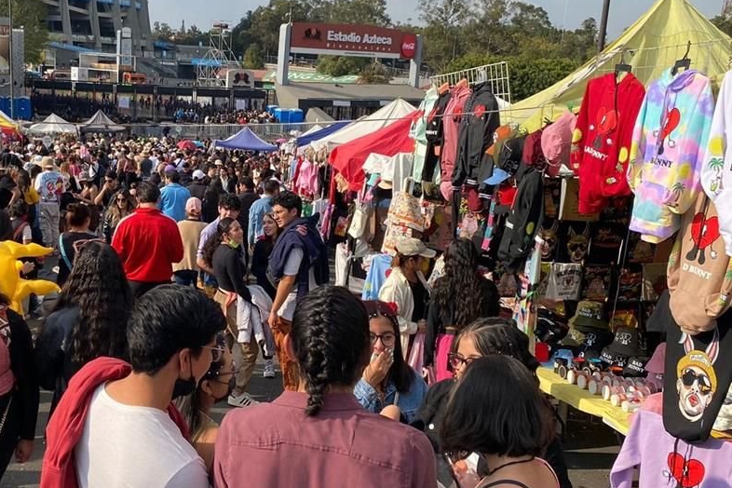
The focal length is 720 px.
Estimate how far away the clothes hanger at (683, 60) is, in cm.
381.4
